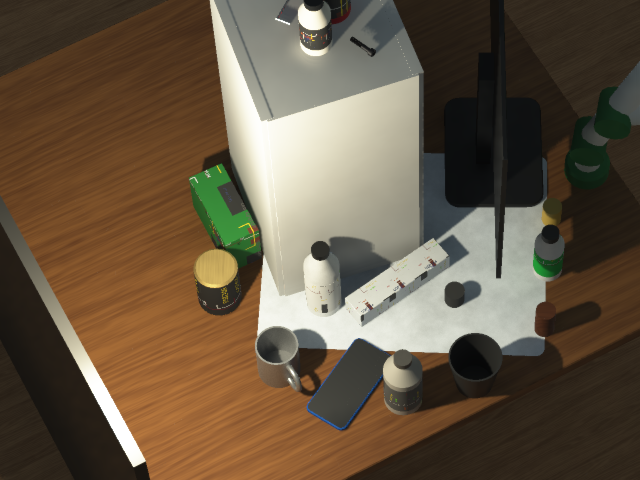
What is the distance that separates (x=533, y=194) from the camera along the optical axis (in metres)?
4.319

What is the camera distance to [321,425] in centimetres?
413.3

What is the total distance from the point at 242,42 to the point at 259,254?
555mm

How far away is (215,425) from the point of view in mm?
4140

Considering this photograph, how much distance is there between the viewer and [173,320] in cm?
423.7

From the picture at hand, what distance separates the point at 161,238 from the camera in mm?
4315

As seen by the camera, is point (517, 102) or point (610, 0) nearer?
point (517, 102)

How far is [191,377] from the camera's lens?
418.5 centimetres

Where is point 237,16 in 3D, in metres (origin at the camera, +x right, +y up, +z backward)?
(-0.127, 0.344, -3.849)

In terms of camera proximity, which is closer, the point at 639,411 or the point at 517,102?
the point at 517,102

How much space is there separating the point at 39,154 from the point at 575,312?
3.225 ft

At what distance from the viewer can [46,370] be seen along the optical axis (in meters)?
4.260

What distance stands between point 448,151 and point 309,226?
404 millimetres

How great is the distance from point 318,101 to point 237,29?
18.2cm

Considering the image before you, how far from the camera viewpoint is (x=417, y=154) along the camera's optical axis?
398.9cm

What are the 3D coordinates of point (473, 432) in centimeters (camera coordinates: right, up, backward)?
(29.5, -37.0, -480.4)

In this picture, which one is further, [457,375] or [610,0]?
[610,0]
